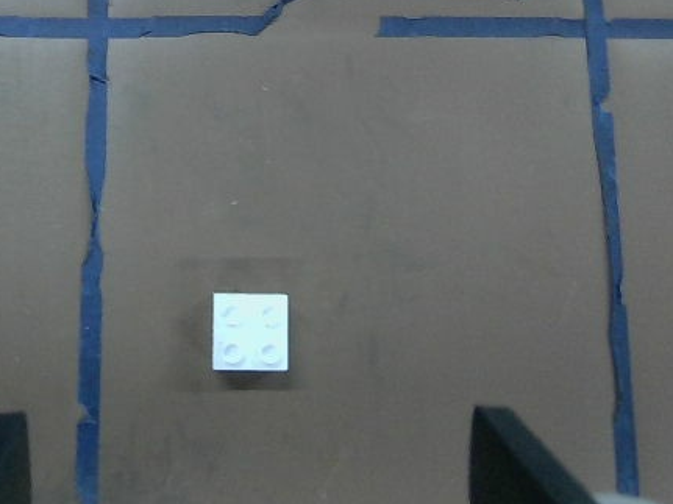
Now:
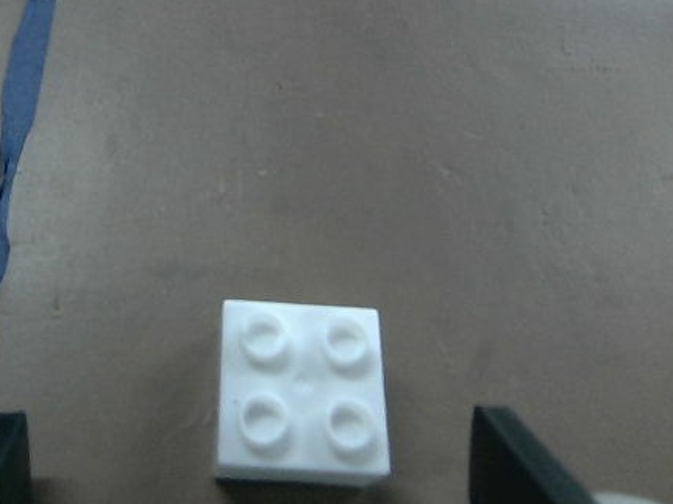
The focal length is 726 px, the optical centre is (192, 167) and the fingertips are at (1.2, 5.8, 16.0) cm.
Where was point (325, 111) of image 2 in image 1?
[271, 159]
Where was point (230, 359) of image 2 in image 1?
[217, 323]
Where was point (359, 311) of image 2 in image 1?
[279, 295]
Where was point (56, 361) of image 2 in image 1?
[134, 314]
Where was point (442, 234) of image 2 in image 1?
[331, 235]
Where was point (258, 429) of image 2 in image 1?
[230, 356]
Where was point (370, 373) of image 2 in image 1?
[281, 326]
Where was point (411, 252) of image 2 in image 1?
[313, 246]
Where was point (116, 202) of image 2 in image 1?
[157, 225]
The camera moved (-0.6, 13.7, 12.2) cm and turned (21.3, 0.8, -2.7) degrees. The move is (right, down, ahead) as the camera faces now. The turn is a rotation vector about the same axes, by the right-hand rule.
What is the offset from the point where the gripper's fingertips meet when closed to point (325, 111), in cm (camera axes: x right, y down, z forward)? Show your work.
Match in image 1: (271, 159)
Lens distortion: small
Without the rotation = (271, 159) rotated by (-21.3, -0.8, 2.7) degrees = (259, 444)
Disparity in y = 444 - 111 = 333 px
Pixels from centre = 444 - 167 = 277 px
Depth = (focal length * move down - pixels from centre * move ahead) / disparity = (726 * 13.7 - 277 * 12.2) / 333 = (9946.2 - 3379.4) / 333 = 6566.8 / 333 = 19.7 cm
Right of the camera = (x - centre x) * depth / focal length = (325 - 192) * 19.7 / 726 = 3.6 cm
Down from the camera = (y - centre y) * depth / focal length = (111 - 167) * 19.7 / 726 = -1.5 cm
From the fingertips = (right, down, depth) - fingertips = (3.6, -1.5, 19.7) - (1.2, 5.8, 16.0) = (2.4, -7.3, 3.7) cm
Between the fingers? no
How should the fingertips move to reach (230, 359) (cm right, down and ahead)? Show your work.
Match in image 1: (217, 323)
Lens distortion: small
Without the rotation = (217, 323) rotated by (-21.3, -0.8, 2.7) degrees = (194, 647)
Disparity in y = 647 - 359 = 288 px
Pixels from centre = 647 - 167 = 480 px
Depth = (focal length * move down - pixels from centre * move ahead) / disparity = (726 * 13.7 - 480 * 12.2) / 288 = (9946.2 - 5856) / 288 = 4090.2 / 288 = 14.2 cm
Right of the camera = (x - centre x) * depth / focal length = (230 - 192) * 14.2 / 726 = 0.7 cm
Down from the camera = (y - centre y) * depth / focal length = (359 - 167) * 14.2 / 726 = 3.8 cm
From the fingertips = (right, down, depth) - fingertips = (0.7, 3.8, 14.2) - (1.2, 5.8, 16.0) = (-0.5, -2.0, -1.8) cm
Between the fingers? no
